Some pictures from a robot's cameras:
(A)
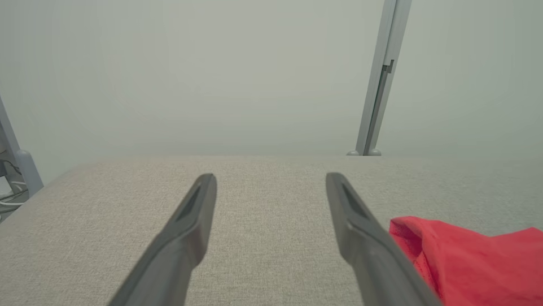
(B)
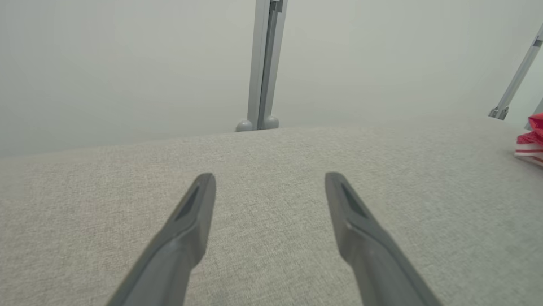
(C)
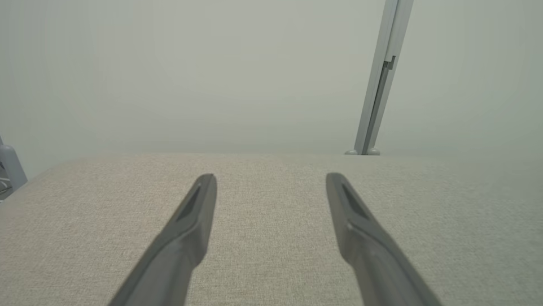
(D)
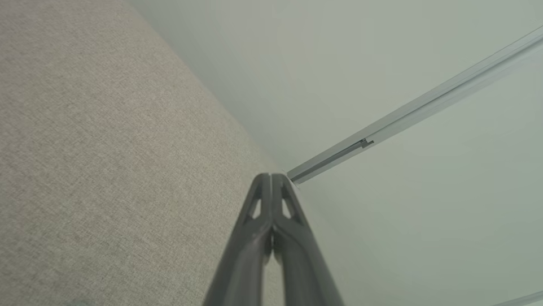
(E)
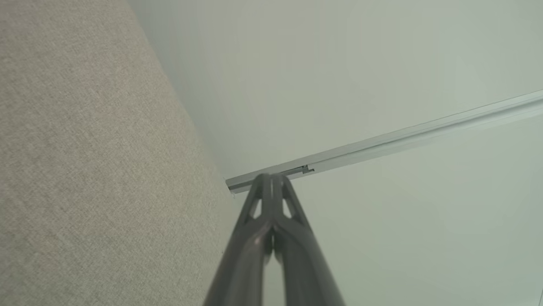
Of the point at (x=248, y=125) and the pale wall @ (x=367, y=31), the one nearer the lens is the pale wall @ (x=367, y=31).
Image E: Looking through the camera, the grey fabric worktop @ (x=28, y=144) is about 16.9cm away.
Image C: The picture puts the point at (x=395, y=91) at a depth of 74.9cm.
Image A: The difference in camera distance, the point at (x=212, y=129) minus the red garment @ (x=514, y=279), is 57.3cm.
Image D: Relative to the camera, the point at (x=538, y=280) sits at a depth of 101.8cm.
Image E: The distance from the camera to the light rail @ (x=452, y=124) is 73.2cm.
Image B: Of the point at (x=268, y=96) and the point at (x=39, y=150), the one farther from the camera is the point at (x=268, y=96).
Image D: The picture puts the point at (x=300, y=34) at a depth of 64.9cm.
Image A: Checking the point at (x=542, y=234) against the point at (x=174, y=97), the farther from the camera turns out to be the point at (x=174, y=97).
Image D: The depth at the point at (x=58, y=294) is 14.6cm.
